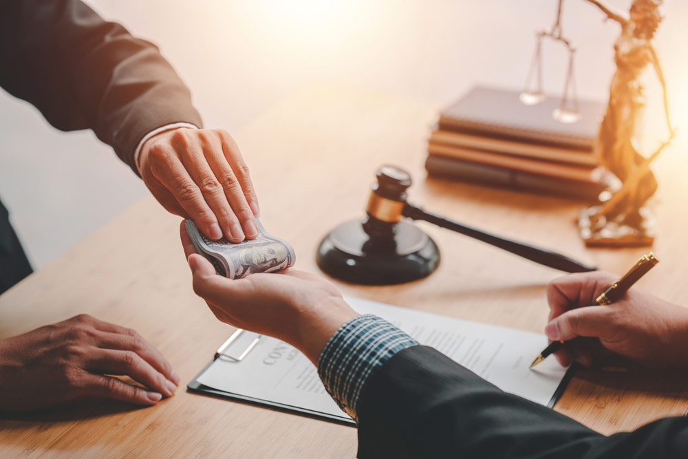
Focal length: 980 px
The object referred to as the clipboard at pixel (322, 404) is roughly 30.3cm long.
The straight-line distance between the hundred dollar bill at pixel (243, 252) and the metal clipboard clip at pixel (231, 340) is 9.7cm.
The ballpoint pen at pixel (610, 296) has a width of 1.1cm.
